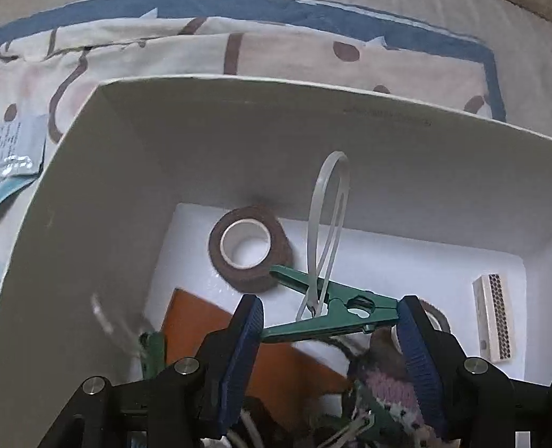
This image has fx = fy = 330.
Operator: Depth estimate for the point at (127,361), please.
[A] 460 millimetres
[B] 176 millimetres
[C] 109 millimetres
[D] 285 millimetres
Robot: B
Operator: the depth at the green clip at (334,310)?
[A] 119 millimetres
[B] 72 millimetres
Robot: A
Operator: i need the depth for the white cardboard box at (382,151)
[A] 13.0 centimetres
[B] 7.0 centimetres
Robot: A
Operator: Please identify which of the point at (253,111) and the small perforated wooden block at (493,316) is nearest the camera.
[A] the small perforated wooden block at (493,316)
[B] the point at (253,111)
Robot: B
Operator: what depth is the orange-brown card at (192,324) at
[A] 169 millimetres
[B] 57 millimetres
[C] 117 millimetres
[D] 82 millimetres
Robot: A
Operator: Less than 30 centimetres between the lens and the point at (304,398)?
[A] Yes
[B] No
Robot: A
